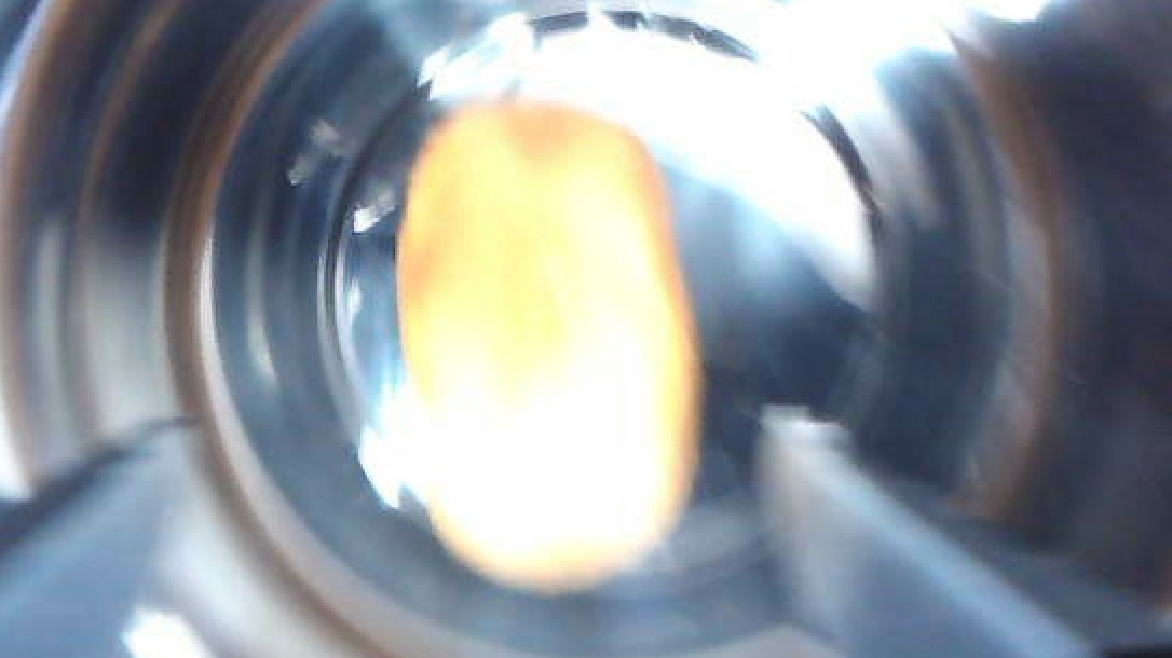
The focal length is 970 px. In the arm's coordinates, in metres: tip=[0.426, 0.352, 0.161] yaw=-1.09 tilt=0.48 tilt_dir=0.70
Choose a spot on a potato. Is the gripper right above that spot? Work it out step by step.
Potato: pixel (547, 316)
Spot straight below the gripper: (516, 424)
Error right in the image ≈ 0.005 m
Error up in the image ≈ 0.018 m
Image right, in the arm's axes = (cos(yaw), sin(yaw)) = (cos(-1.09), sin(-1.09)) = (0.462, -0.887)
Image up, in the arm's axes = (-sin(yaw), cos(yaw)) = (0.887, 0.462)
Move = error right × image right + error up × image up = 0.005 × (0.462, -0.887) + 0.018 × (0.887, 0.462) = (0.018, 0.004) m
New position = tip + move = (0.426, 0.352) + (0.018, 0.004) = (0.444, 0.356) m
Distance to move = √(0.018² + 0.004²) = 0.018 m
Lined up (within 0.02 m)? 0.018 < 0.02, so yes
